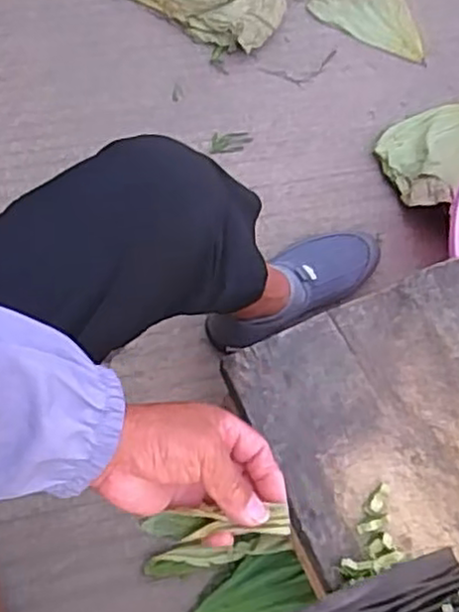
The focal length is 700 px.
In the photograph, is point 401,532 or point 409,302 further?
point 409,302

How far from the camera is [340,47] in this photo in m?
1.22

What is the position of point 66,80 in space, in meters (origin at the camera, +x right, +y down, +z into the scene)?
(-0.268, -0.372, 1.113)

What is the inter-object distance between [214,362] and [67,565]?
0.32 metres

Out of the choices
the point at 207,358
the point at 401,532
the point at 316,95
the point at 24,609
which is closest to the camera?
the point at 401,532

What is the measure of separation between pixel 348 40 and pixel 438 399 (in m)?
0.76

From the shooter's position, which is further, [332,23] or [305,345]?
[332,23]

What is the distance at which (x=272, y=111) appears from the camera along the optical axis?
3.769 ft

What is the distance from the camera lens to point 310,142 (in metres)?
1.15

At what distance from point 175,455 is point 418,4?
1.11m

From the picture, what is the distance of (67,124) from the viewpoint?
1.08 metres

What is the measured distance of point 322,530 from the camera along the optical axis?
2.087 feet

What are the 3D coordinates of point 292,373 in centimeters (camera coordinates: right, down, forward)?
(5.8, 6.2, 68.6)

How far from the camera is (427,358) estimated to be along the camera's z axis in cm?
71.6

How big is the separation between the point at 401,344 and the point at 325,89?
61.6 centimetres

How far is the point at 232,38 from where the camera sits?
1.16m

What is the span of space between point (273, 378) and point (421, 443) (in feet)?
0.48

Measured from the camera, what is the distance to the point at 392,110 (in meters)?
1.17

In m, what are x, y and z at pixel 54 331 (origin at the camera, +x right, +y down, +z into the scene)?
(-0.120, 0.017, 0.471)

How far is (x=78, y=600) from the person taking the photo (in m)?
0.84

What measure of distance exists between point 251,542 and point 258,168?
55.1 cm

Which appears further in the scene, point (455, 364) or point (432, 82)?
point (432, 82)

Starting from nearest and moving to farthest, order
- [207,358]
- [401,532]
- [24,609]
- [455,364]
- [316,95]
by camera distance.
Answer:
[401,532]
[455,364]
[24,609]
[207,358]
[316,95]
